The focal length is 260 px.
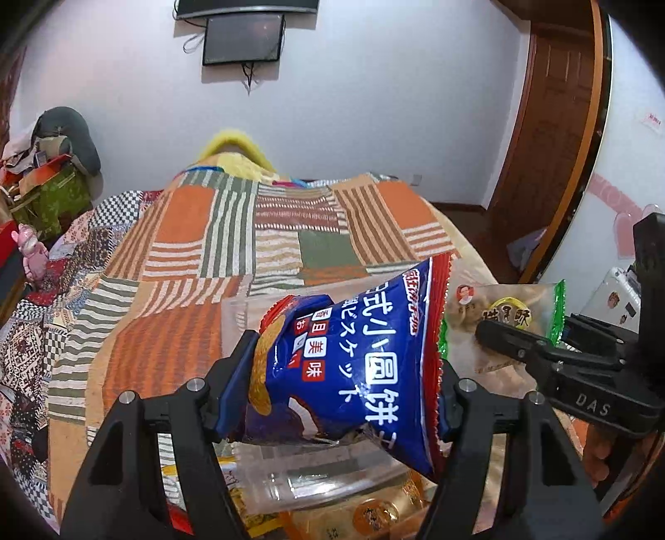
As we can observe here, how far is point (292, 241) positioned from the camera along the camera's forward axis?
1.557ft

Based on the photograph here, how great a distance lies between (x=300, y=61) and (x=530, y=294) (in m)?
1.45

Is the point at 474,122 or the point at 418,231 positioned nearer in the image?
the point at 418,231

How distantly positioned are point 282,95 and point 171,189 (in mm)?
949

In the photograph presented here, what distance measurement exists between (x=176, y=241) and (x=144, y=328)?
0.24 metres

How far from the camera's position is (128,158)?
100.8 cm

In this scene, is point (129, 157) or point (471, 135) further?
point (471, 135)

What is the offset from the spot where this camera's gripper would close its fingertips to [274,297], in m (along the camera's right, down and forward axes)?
(-0.073, 0.000, 0.179)

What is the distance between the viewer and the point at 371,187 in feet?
2.15

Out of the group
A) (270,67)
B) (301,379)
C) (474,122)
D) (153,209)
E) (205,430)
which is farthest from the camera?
(474,122)

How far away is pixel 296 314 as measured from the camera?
0.10 metres

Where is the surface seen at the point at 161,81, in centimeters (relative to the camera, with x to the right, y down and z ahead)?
(-89.6, -97.4, 82.1)

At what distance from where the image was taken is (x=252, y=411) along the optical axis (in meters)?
0.09

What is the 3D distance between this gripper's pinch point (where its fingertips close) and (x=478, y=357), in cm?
9.9

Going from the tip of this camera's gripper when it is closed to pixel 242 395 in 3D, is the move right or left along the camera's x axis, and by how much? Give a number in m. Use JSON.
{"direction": "left", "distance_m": 0.033}

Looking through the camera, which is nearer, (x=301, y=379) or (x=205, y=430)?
(x=205, y=430)

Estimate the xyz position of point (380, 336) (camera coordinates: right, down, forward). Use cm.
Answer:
(1.5, 2.1, 7.8)

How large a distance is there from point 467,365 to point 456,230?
48.0 centimetres

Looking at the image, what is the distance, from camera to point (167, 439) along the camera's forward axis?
0.15 m

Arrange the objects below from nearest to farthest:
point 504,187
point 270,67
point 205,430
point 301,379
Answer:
1. point 205,430
2. point 301,379
3. point 270,67
4. point 504,187

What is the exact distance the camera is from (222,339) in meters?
0.25

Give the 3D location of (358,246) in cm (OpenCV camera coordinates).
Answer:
(5.1, -4.5, 51.5)

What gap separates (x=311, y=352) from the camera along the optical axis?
8.2cm

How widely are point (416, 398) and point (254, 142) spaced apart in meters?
1.48

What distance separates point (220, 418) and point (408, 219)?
0.57 metres

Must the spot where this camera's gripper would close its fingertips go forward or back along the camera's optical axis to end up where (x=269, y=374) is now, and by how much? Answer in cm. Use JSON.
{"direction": "back", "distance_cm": 4.6}

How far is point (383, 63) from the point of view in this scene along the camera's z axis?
43.77 inches
